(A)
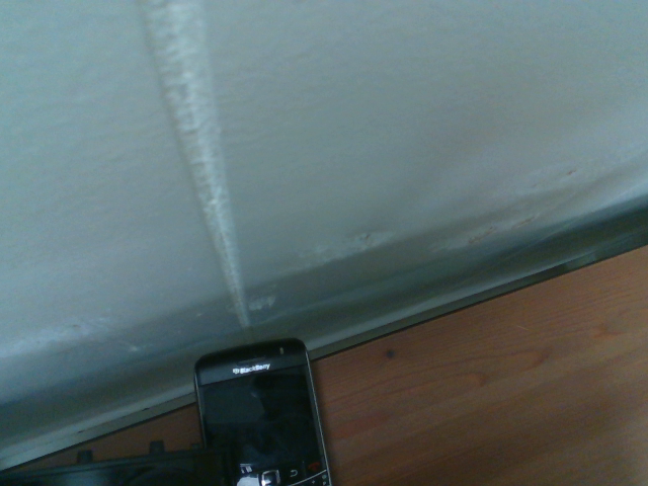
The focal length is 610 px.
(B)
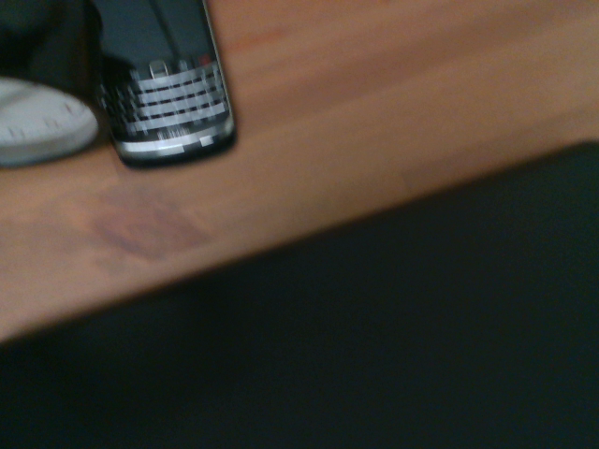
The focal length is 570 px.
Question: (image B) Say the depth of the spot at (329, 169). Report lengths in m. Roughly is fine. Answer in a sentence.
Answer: The spot at (329, 169) has a depth from the camera of 0.30 m.

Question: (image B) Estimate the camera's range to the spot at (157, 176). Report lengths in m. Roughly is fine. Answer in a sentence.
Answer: From where the picture was taken, the spot at (157, 176) is about 0.29 m away.

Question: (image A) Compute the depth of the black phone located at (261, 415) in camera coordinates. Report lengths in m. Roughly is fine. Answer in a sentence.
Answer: The distance between the camera and the black phone located at (261, 415) comes out to 0.30 m.

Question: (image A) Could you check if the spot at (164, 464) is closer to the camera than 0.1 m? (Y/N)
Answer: N.

